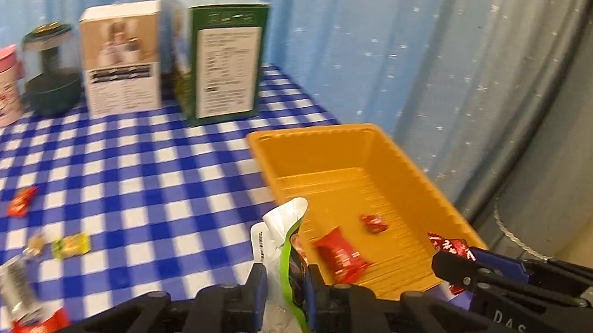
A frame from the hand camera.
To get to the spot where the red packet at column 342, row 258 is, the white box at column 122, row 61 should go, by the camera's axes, 33 cm to the right, 29 cm down and 12 cm back.
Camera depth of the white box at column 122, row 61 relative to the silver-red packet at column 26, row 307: farther.
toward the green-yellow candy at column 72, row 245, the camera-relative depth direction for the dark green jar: closer
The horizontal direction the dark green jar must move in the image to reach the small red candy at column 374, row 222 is right.
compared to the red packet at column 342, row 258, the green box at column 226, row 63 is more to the left in this shot.
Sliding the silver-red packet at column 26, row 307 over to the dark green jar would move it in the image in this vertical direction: up.
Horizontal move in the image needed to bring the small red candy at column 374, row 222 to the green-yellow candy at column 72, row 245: left.
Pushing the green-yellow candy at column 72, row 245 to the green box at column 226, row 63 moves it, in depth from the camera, farther
